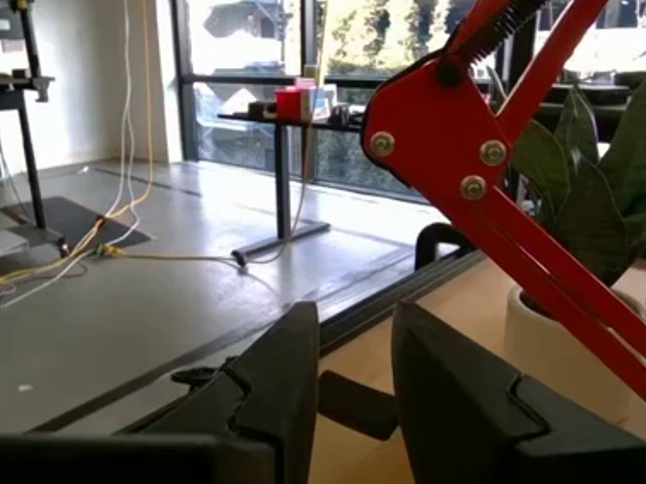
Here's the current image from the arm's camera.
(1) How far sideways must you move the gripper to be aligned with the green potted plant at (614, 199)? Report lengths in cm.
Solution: Roughly 19.3 centimetres right.
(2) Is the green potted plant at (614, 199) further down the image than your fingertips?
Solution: No.
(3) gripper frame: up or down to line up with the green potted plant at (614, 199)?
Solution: It's down in the gripper's frame.
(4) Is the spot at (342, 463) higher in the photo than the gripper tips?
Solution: No.
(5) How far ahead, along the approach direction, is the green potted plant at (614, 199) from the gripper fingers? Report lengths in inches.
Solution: Approx. 10.0 inches.
